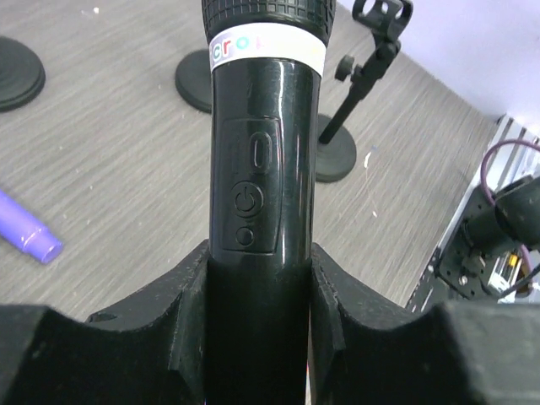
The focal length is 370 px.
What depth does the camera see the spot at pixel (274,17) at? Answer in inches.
about 4.1 inches
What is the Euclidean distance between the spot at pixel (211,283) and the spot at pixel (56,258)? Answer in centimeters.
about 32.4 centimeters
